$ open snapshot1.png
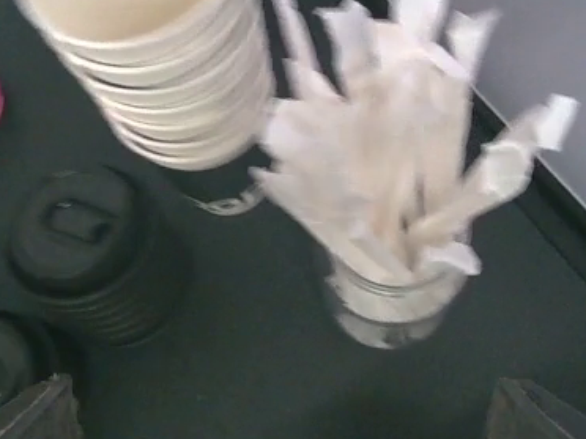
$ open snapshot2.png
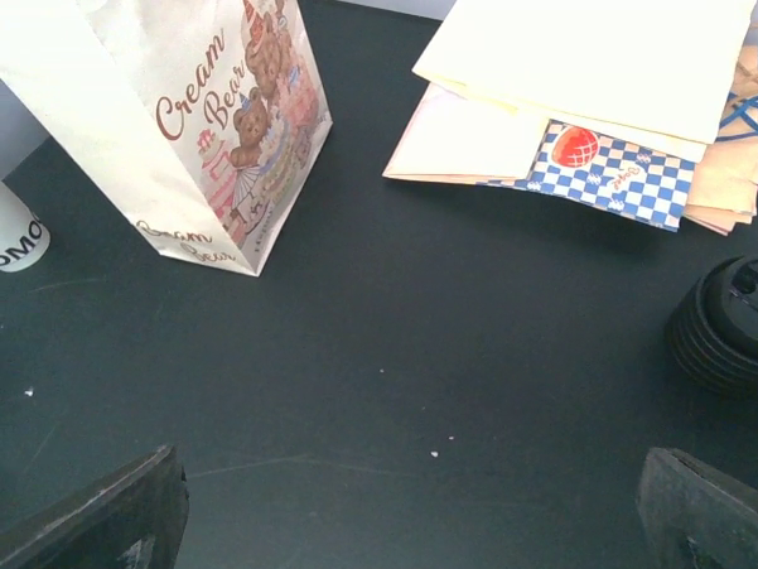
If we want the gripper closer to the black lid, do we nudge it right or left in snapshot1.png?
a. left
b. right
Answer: a
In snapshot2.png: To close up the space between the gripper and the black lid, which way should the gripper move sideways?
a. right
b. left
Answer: a
